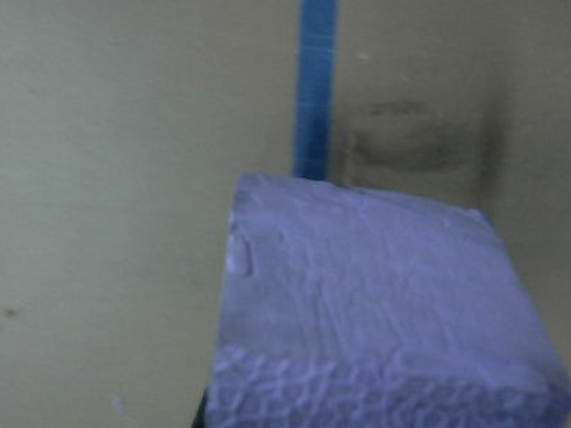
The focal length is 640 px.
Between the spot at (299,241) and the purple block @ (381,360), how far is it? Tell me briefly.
That's roughly 0.035 m.

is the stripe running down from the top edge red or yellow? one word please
blue

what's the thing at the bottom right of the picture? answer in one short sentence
it's a purple block with a bumpy, foam-like texture.

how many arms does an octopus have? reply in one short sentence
an octopus has eight arms.

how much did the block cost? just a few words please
can't tell from the photo

